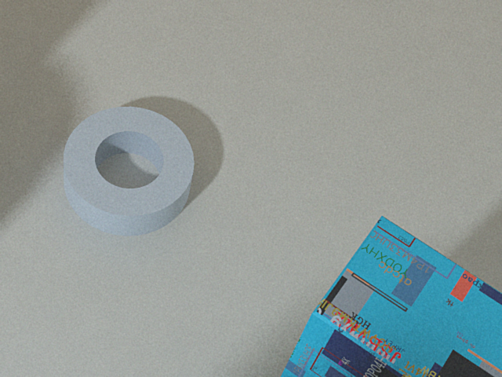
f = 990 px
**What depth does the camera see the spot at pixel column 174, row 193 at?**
Maybe 45.9 centimeters.

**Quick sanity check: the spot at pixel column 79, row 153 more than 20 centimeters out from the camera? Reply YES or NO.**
YES

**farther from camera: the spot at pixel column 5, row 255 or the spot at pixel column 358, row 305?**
The spot at pixel column 5, row 255, I'd say.

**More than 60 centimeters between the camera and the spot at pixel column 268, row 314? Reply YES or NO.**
NO

